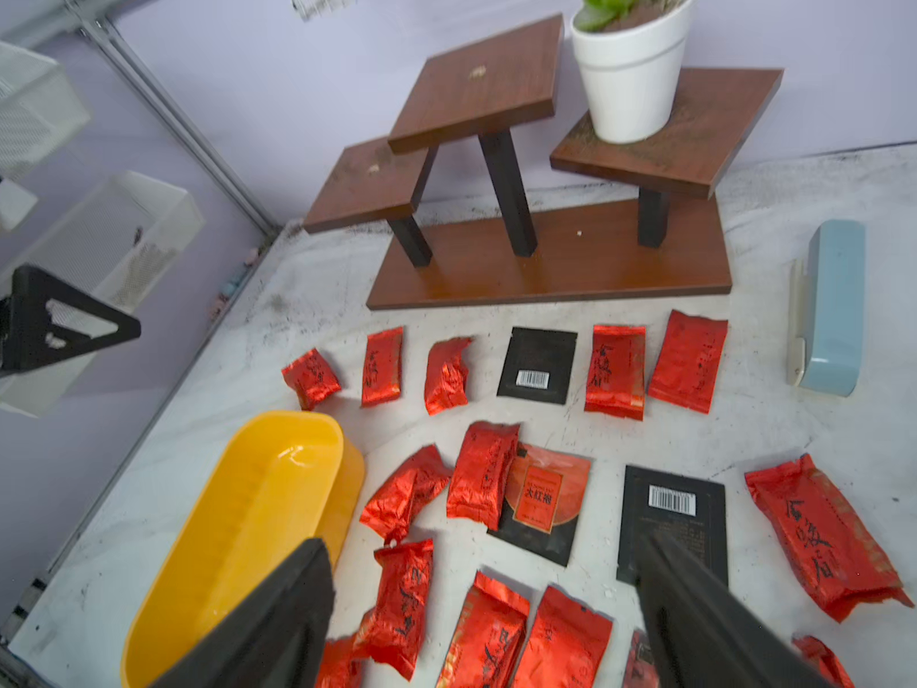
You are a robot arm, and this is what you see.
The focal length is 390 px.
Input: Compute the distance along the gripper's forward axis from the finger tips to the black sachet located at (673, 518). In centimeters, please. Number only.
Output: 16.4
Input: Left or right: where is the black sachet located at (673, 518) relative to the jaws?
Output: right
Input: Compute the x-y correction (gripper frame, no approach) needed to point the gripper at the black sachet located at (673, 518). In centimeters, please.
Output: right 15.9, down 18.3
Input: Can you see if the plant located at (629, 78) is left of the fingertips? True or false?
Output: False
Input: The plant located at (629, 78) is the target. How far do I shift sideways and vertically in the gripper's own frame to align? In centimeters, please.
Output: right 11.1, up 12.1
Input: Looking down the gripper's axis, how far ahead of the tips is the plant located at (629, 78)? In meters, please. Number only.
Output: 0.287
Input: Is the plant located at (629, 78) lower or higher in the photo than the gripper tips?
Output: Higher
